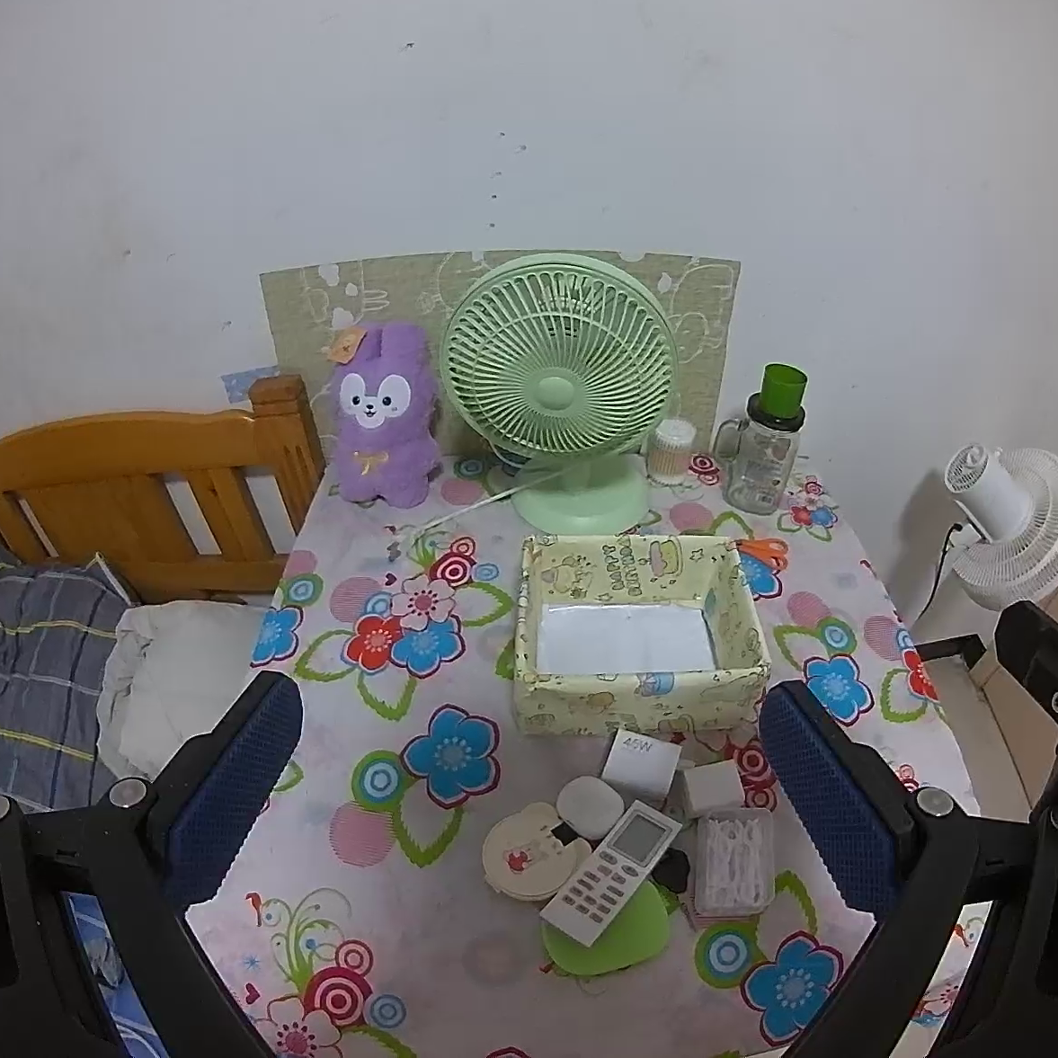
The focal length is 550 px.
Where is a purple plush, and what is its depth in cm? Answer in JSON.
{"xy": [387, 451], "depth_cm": 63.6}
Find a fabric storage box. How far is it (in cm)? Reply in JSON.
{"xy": [707, 686], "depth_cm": 38.3}
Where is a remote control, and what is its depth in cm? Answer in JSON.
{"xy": [582, 910], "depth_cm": 31.0}
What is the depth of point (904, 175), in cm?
48.9
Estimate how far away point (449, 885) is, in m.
0.349
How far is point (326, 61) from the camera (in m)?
0.417
